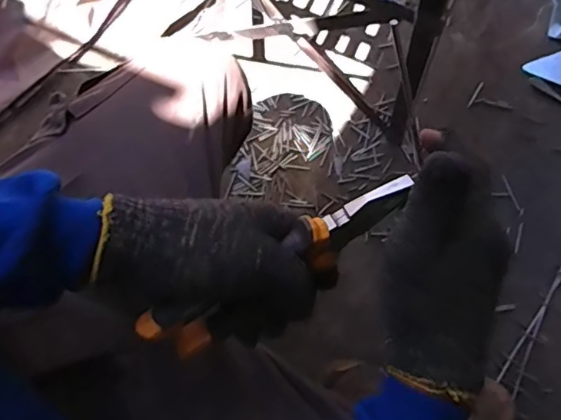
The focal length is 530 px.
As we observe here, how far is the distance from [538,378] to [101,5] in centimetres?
94.7

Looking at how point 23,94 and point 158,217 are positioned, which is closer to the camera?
point 158,217

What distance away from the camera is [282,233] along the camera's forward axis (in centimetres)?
35.1

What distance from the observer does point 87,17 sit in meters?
0.925

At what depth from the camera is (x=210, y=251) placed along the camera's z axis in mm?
306

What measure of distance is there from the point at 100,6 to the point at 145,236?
760 mm

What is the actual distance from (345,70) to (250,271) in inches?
27.06

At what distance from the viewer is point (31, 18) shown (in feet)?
2.913

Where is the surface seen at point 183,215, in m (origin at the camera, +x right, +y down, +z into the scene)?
(-0.056, 0.002, 0.319)

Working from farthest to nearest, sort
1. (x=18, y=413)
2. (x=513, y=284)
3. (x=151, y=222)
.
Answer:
(x=513, y=284) → (x=18, y=413) → (x=151, y=222)

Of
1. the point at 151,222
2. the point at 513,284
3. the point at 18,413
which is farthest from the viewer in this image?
the point at 513,284

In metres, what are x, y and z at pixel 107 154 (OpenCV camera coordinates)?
(-0.154, -0.052, 0.487)

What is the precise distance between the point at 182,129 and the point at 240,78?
0.315 feet

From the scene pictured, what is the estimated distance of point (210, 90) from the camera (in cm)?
51.6

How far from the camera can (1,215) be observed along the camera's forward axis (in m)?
0.300

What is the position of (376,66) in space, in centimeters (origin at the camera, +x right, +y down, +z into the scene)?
(17.3, -26.1, 92.5)

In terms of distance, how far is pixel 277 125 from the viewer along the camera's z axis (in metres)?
0.902

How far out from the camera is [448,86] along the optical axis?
899 millimetres

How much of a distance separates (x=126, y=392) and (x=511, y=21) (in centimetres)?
87.9

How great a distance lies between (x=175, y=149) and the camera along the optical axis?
500 millimetres

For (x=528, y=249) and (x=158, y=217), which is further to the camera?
(x=528, y=249)

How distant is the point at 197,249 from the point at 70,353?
162 mm

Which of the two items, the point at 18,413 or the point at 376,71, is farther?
the point at 376,71
